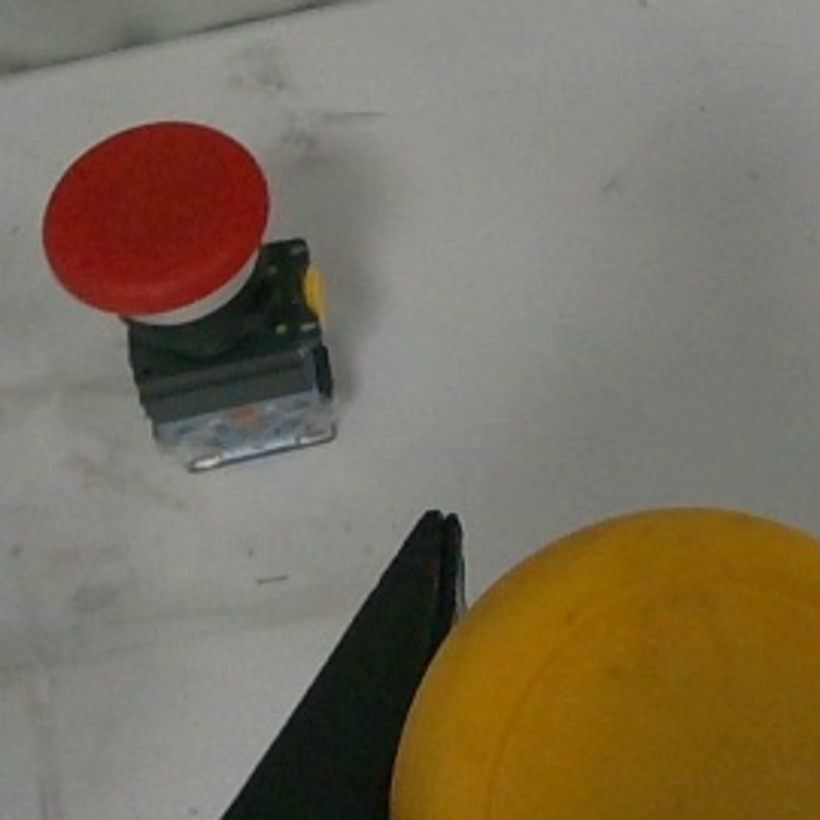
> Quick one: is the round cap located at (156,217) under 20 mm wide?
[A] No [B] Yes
A
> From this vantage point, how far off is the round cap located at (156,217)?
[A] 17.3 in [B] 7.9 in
B
